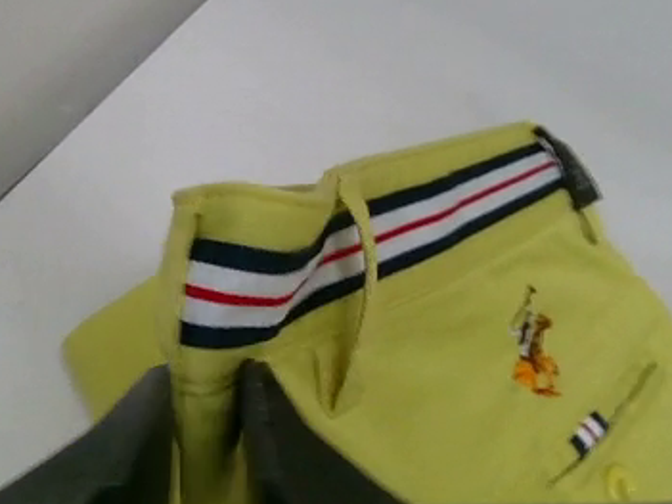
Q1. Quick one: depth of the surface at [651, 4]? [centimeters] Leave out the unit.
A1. 50.6

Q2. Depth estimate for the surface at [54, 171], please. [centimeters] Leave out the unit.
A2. 51.2

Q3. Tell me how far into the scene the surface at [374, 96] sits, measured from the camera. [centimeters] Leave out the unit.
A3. 50.3

